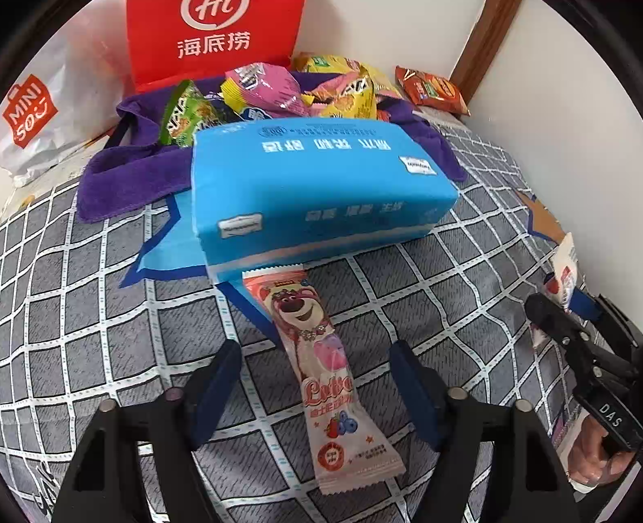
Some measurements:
Input: Is the blue tissue pack located at column 321, row 179 less than 300 mm away from where the picture was taken? Answer yes or no.
Output: Yes.
Input: The long pink bear-print candy packet located at column 304, row 313 — depth?
Output: 115 mm.
Input: Range to the point at column 235, row 312?
Output: 131 mm.
Input: Judge whether the point at column 379, row 386 lies more than 86 mm away from the camera. Answer yes or no.
Output: Yes.
